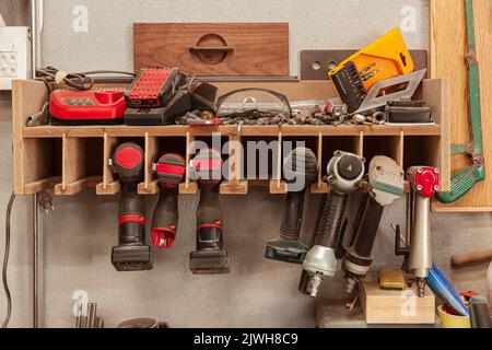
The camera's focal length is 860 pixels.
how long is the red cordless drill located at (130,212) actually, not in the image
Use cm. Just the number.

21

